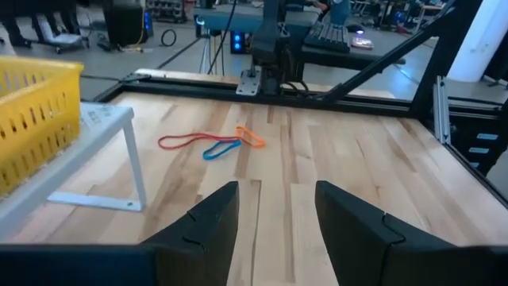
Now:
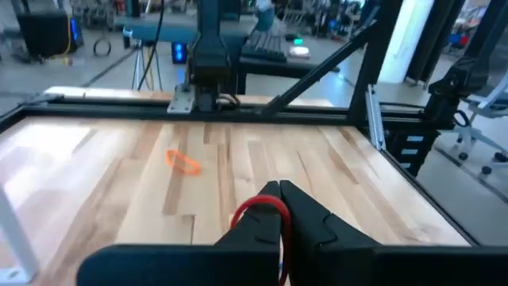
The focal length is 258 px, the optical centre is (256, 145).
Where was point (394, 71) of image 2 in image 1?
[469, 68]
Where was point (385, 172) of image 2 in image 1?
[447, 165]
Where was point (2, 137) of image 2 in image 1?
[108, 107]
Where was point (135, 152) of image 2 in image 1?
[209, 125]
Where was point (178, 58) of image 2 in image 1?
[237, 48]
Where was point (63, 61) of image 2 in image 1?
[136, 50]
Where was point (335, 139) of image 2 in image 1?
[395, 129]
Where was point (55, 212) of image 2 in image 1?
[152, 165]
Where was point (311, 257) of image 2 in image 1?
on the gripper
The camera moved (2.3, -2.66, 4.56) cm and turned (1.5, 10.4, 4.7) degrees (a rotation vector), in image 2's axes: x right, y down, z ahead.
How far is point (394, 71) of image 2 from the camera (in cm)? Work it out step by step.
Same point in image 1: (469, 68)
Lens distortion: small
Corrected for the turn = (469, 68) rotated by (-1.5, -10.4, -4.7) degrees = (393, 70)
Parallax in x = 393 - 394 = -1 px, too small to triangulate
Depth by eye ~ 390.2 cm
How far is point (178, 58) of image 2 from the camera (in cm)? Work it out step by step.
Same point in image 1: (237, 48)
Lens distortion: small
Corrected for the turn = (237, 48) rotated by (-1.5, -10.4, -4.7) degrees = (181, 56)
Parallax in x = 181 - 178 = 3 px, too small to triangulate
Depth by eye ~ 337.3 cm
